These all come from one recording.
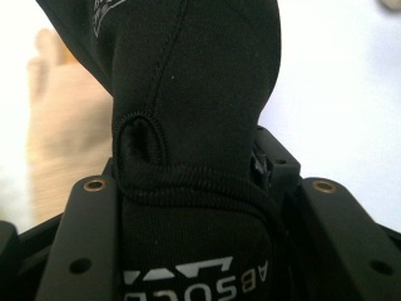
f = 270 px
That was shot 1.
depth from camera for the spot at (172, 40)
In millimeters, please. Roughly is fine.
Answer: The spot at (172, 40) is at a depth of 75 mm.
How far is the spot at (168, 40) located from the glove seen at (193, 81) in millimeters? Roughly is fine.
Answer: The real-world distance between the spot at (168, 40) and the glove seen at (193, 81) is approximately 13 mm.
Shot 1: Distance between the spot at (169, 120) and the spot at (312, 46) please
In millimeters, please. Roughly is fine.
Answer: A string stretched from the spot at (169, 120) to the spot at (312, 46) would measure 219 mm.
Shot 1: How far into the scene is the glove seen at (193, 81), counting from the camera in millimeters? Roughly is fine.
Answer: Measured from the camera, the glove seen at (193, 81) is 75 mm away.
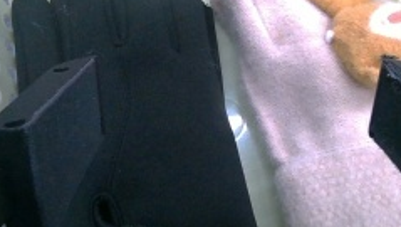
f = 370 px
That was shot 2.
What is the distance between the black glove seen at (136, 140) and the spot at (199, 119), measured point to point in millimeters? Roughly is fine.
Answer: Going straight from the black glove seen at (136, 140) to the spot at (199, 119) covers 28 mm.
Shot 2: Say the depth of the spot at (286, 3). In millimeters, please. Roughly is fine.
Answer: The distance between the lens and the spot at (286, 3) is 162 mm.
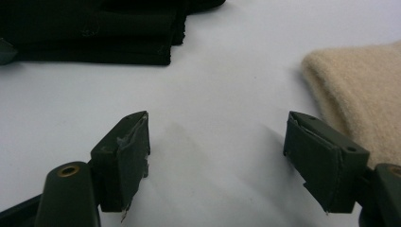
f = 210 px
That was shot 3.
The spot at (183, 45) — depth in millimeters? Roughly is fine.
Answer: In this image, the depth of the spot at (183, 45) is roughly 143 mm.
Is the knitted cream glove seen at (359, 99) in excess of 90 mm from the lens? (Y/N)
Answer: Y
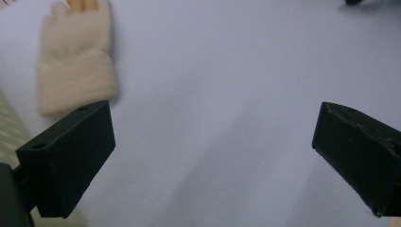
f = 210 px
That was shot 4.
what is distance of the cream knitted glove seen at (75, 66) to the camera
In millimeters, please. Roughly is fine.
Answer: The cream knitted glove seen at (75, 66) is at a depth of 197 mm.
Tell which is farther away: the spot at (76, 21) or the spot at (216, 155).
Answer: Between the spot at (76, 21) and the spot at (216, 155), the more distant from the lens is the spot at (76, 21).
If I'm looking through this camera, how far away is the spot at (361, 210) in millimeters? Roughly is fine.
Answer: Looking through the camera, the spot at (361, 210) is about 136 mm away.
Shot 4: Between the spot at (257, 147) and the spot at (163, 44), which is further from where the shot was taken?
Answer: Of the spot at (163, 44) and the spot at (257, 147), the camera is farther from the spot at (163, 44).
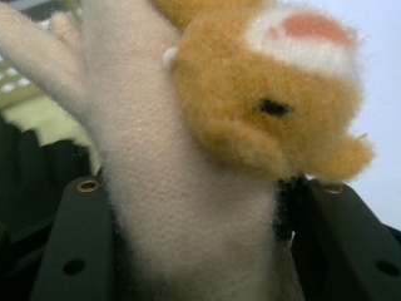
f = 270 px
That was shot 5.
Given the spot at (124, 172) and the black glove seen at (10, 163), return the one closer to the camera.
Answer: Between the spot at (124, 172) and the black glove seen at (10, 163), the one more in the foreground is the spot at (124, 172).
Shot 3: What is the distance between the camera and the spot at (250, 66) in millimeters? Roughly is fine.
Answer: The depth at the spot at (250, 66) is 134 mm.
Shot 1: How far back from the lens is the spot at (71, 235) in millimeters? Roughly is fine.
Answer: The depth at the spot at (71, 235) is 58 mm.
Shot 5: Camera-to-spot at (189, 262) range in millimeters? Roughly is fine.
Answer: Along the camera's viewing axis, the spot at (189, 262) is 64 mm out.
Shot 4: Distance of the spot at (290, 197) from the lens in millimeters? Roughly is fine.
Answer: From the lens, the spot at (290, 197) is about 144 mm away.
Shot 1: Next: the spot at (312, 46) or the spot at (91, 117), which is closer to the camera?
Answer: When the spot at (312, 46) and the spot at (91, 117) are compared by distance to the camera, the closer is the spot at (91, 117).
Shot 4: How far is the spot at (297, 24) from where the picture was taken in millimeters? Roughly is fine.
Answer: Looking through the camera, the spot at (297, 24) is about 225 mm away.
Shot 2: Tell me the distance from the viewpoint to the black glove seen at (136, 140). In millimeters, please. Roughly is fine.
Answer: The distance from the camera to the black glove seen at (136, 140) is 156 mm.
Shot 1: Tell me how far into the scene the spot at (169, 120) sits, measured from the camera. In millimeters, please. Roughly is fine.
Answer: The depth at the spot at (169, 120) is 73 mm.
